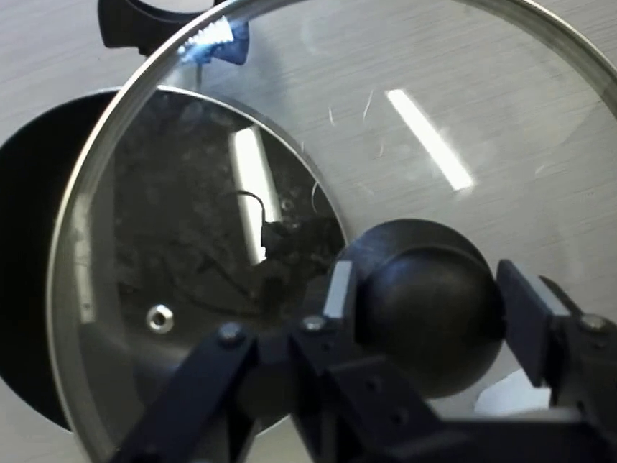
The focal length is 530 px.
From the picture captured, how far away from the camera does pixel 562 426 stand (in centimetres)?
8.8

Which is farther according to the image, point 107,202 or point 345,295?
point 107,202

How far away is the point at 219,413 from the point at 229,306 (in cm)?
11.0

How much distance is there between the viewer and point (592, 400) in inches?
3.47

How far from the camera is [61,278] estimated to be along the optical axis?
0.204 meters

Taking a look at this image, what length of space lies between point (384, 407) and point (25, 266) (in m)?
0.330

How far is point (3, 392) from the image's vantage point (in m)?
0.464

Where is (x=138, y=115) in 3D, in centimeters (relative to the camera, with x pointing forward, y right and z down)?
(20.5, -6.5, -4.4)

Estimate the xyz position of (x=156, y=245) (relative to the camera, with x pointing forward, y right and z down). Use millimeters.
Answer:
(206, -58, 5)

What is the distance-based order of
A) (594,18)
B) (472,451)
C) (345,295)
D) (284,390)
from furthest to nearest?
(594,18) → (345,295) → (284,390) → (472,451)

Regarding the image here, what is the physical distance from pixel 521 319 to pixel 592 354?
0.117ft

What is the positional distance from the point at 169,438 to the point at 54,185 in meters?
0.301

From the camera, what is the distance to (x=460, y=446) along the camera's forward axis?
0.077m

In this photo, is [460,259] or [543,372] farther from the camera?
[460,259]

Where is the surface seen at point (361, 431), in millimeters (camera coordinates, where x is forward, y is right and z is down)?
(83, 8, 32)

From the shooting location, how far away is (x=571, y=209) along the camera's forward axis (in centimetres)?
41.6

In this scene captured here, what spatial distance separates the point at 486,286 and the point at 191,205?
11.4cm

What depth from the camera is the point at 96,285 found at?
8.12 inches

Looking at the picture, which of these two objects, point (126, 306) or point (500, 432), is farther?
point (126, 306)

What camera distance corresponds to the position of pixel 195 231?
0.207 metres

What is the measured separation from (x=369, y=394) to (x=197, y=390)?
33 millimetres

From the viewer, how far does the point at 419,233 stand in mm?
168

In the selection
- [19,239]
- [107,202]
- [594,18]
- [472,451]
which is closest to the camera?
[472,451]
